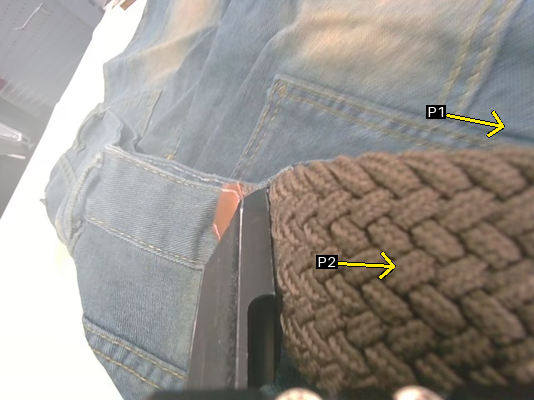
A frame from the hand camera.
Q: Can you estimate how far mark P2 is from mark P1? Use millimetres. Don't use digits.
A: Ninety-four millimetres
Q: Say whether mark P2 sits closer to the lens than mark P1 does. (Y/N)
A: Y
